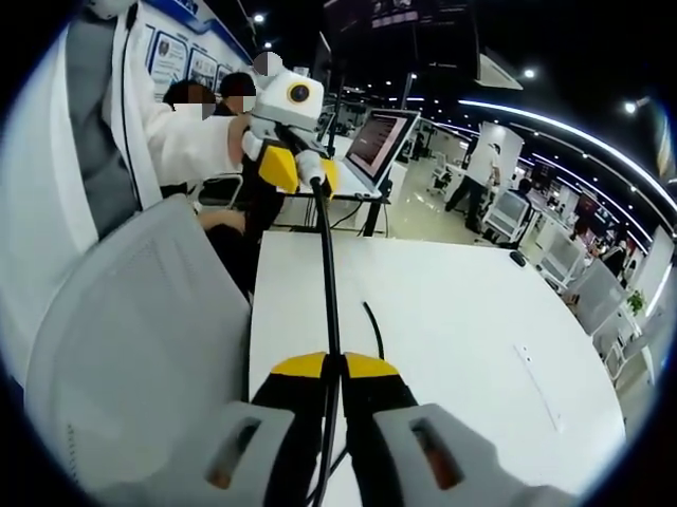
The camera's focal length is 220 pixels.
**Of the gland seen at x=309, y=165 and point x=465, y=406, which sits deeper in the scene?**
point x=465, y=406

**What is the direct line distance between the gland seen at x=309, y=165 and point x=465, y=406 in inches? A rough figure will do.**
17

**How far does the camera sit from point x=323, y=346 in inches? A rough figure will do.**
14

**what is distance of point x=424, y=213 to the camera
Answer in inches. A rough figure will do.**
129

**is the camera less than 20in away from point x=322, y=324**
yep

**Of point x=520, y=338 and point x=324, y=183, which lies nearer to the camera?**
point x=324, y=183

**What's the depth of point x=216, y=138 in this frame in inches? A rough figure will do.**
10

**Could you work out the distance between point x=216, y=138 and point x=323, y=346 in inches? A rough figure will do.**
14

